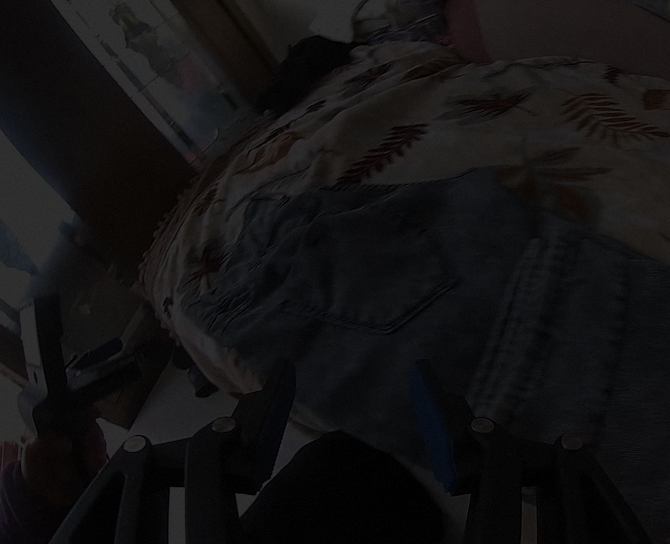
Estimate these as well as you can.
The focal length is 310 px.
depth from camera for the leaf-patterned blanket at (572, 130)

Approximately 10.4 inches.

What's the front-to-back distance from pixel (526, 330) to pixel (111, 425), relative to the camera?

Approximately 32.1 inches.

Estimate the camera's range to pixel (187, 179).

Approximately 40.6 inches.

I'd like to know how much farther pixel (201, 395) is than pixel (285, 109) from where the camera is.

Approximately 5.6 inches.

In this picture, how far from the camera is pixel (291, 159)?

Approximately 19.9 inches.

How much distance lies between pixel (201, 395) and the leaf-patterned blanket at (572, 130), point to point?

Approximately 43.0 inches.

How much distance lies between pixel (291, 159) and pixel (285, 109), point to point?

Approximately 13.0 inches.

